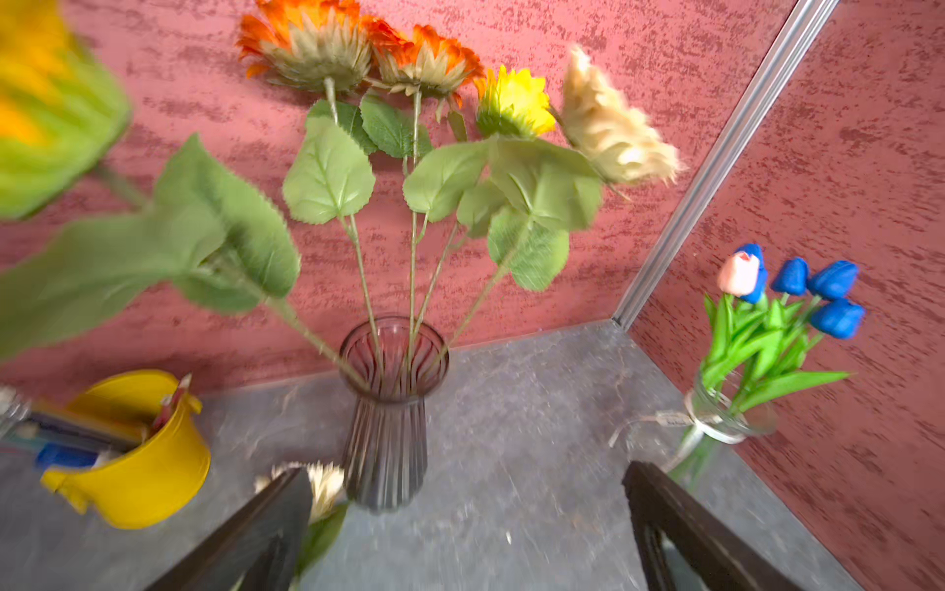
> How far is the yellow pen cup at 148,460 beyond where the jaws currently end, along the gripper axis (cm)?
14.3
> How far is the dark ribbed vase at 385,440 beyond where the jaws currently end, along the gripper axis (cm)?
16.4
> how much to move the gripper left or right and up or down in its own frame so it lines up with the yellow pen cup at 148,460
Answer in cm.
29.1 left and 17.5 down
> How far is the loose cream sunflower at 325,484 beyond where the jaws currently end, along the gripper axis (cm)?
16.6
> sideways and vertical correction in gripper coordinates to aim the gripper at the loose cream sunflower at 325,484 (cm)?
15.2 left and 24.0 down
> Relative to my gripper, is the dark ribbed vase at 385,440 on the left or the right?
left
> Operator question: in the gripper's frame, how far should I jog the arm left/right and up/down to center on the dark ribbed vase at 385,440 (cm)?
8.0 left and 17.6 down
